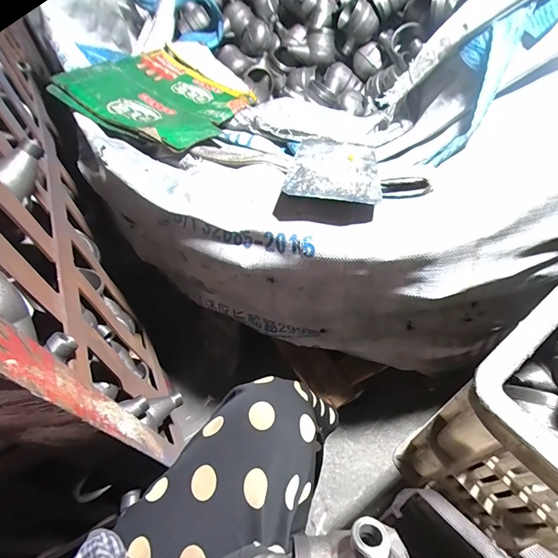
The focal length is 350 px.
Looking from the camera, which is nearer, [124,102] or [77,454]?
[77,454]

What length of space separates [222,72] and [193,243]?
0.49m

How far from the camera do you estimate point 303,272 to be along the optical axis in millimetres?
450

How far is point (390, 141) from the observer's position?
57.5 centimetres

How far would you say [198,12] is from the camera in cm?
89.1

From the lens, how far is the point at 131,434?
1.354 feet

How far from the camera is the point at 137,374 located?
60.4 centimetres

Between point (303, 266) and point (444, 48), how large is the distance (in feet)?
1.20

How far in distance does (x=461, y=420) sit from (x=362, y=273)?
0.19 meters

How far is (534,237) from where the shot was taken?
0.40 meters

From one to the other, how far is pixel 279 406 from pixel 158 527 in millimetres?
145

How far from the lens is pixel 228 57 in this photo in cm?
92.2

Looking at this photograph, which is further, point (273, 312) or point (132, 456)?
point (273, 312)

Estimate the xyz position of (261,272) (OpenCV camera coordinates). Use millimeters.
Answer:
(-24, -9, 472)

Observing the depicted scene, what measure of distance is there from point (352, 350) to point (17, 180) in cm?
53.9

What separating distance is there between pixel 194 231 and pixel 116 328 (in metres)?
0.22

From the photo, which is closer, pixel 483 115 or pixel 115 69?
pixel 483 115

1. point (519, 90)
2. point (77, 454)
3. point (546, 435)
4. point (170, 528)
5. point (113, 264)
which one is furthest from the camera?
point (113, 264)

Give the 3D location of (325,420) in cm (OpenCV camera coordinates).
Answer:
(7.2, 21.9, 54.2)

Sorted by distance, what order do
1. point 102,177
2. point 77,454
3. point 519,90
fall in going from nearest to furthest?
point 77,454, point 519,90, point 102,177

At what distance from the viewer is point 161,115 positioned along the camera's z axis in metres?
0.60

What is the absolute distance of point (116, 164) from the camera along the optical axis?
0.53m

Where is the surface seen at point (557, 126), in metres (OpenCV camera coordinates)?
(0.371, -0.204, 0.469)
